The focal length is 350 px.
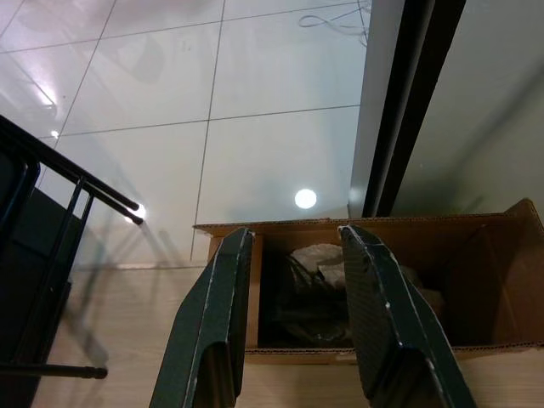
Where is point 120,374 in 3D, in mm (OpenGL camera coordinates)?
(-342, -384, -769)

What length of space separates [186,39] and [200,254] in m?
0.837

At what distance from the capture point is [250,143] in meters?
1.006

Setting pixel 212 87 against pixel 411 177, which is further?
pixel 212 87

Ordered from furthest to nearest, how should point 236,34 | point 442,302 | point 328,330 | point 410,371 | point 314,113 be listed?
point 236,34
point 314,113
point 442,302
point 328,330
point 410,371

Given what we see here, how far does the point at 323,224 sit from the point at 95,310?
2.165ft

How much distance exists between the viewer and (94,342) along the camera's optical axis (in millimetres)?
808

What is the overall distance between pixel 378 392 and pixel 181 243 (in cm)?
86.2

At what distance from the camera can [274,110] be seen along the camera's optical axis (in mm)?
1046

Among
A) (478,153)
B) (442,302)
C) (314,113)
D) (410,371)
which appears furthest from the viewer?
(314,113)

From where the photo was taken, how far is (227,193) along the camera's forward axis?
0.940 metres

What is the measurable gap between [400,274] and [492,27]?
1.008 feet

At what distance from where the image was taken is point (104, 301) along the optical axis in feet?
2.792

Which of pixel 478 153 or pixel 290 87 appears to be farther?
pixel 290 87

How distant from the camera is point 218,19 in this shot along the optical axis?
1.291m

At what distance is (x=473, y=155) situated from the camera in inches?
17.74

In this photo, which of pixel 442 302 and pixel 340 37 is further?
pixel 340 37

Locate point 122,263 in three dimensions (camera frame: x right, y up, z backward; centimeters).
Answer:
(-38.7, -15.6, -89.0)

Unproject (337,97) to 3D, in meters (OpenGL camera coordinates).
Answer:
(0.189, 0.314, -1.032)

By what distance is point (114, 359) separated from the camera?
0.786 m

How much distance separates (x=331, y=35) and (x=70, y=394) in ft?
4.080

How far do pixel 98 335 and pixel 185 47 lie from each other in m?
0.981

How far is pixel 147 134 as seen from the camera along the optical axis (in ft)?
3.541
